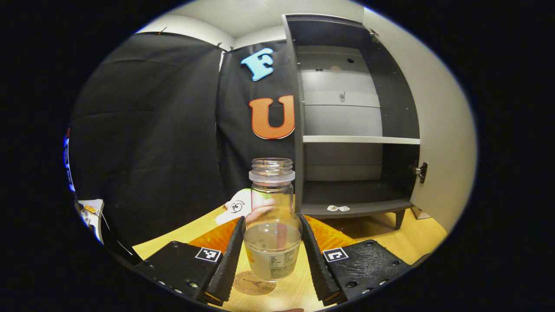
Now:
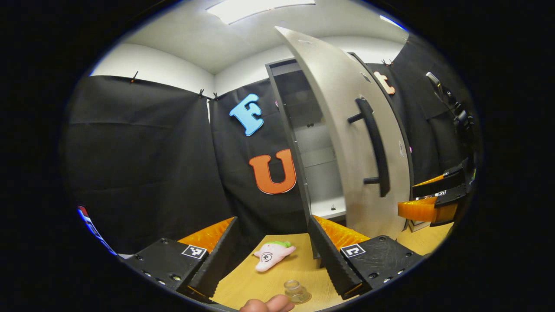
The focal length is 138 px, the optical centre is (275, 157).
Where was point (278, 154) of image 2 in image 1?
[281, 99]
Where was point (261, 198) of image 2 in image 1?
[252, 141]
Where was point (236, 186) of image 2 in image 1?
[230, 128]
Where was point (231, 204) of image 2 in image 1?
[220, 145]
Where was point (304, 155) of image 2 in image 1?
[306, 95]
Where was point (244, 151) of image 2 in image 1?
[247, 94]
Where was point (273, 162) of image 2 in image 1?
[274, 106]
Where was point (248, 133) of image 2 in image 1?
[255, 78]
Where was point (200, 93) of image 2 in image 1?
[217, 45]
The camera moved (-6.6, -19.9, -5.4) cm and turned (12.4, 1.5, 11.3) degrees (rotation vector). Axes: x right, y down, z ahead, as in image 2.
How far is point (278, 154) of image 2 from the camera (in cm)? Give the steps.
In image 1: (281, 99)
Lens distortion: too large to triangulate
Estimated depth ≈ 88.1 cm
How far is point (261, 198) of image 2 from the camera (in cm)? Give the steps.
In image 1: (252, 141)
Lens distortion: too large to triangulate
Estimated depth ≈ 89.3 cm
